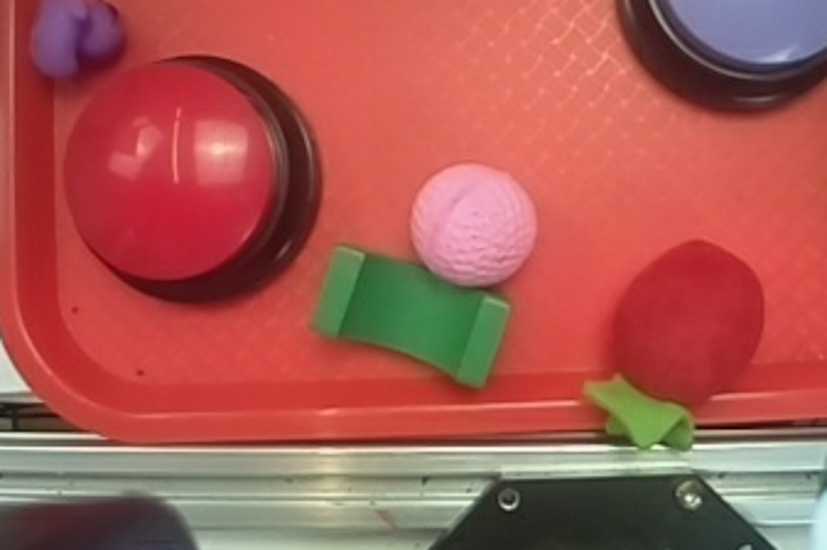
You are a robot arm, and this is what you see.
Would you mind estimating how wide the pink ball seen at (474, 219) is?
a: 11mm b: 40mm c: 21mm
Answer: b: 40mm
